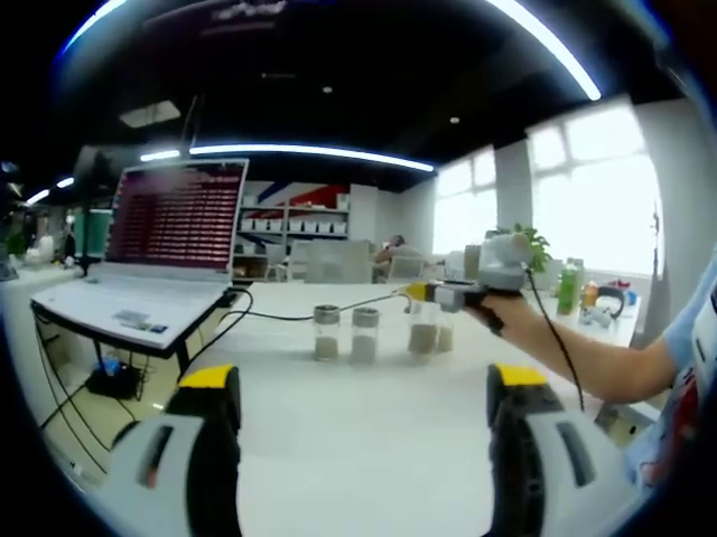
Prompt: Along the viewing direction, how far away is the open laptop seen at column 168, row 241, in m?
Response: 0.33m

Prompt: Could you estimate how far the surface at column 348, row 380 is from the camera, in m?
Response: 0.32m

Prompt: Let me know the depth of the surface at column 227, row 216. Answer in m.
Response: 0.37m

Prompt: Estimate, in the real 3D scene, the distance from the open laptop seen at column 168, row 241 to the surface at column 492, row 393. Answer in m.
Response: 0.51m

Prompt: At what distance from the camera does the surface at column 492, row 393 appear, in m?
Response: 0.09m

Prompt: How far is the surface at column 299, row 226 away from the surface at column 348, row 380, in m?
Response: 5.05m

